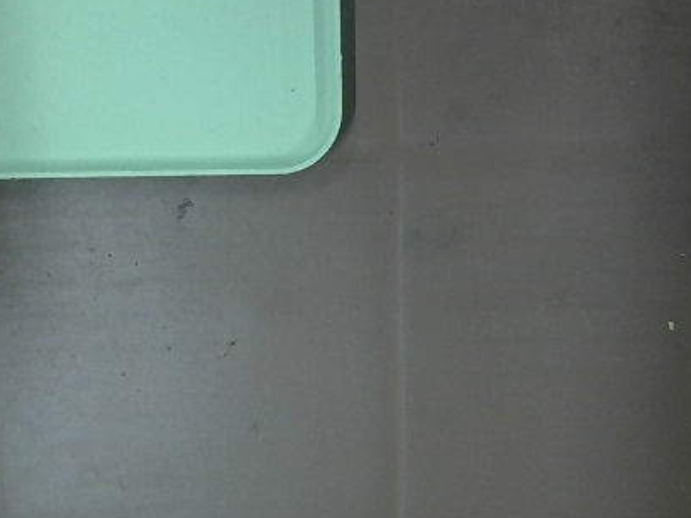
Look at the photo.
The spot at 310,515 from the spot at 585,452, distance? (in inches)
6.6

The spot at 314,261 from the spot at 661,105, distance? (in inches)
8.3

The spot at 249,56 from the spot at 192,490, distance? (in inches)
10.0

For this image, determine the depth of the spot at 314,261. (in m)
0.448

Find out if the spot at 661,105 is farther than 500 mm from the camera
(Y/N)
N

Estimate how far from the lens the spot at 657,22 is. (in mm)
424

